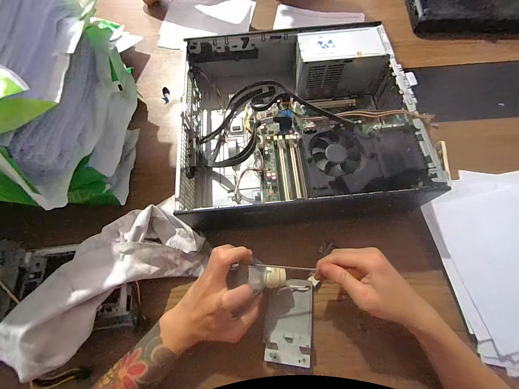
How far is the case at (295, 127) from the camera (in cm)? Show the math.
Endpoints: (175, 182), (449, 182)
Actual span ~ 47.9 cm
Apparent span = 449 - 175 = 274 px
Focal length ~ 230 px
Distance from the camera = focal length * actual span / apparent span = 230 * 47.9 / 274 = 40.2 cm
